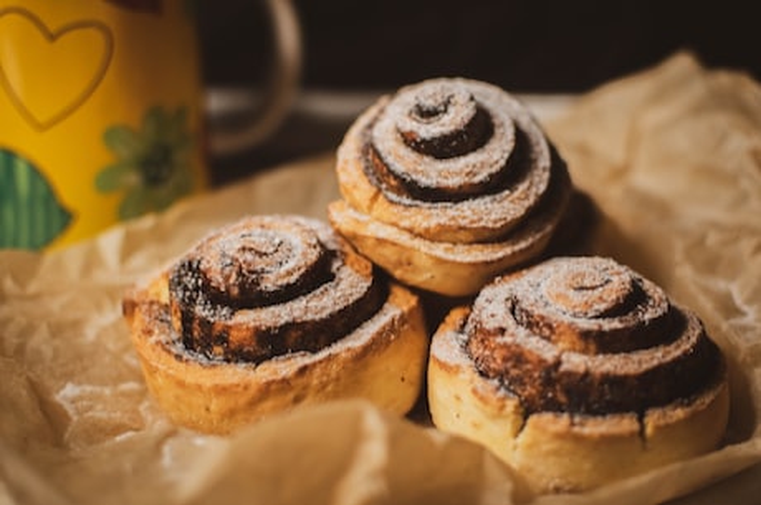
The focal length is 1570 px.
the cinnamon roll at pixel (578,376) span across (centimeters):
7.3
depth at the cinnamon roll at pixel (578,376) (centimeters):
38.0
